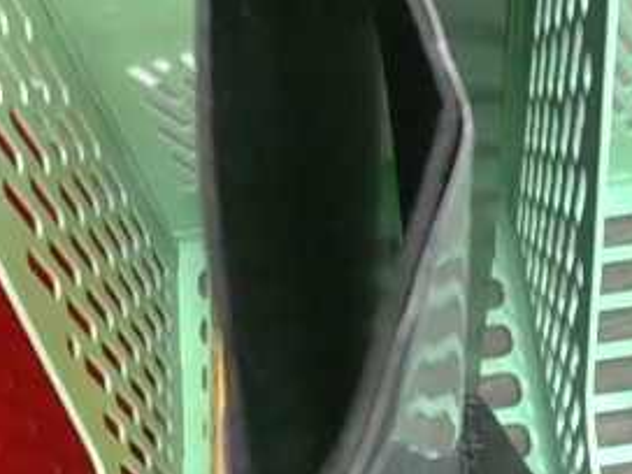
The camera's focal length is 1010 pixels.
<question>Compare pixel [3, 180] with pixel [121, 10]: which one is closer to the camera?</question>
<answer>Pixel [3, 180].</answer>
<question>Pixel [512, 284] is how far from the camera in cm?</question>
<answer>43.7 centimeters.</answer>
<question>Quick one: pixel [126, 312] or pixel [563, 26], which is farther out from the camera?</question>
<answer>Pixel [126, 312].</answer>
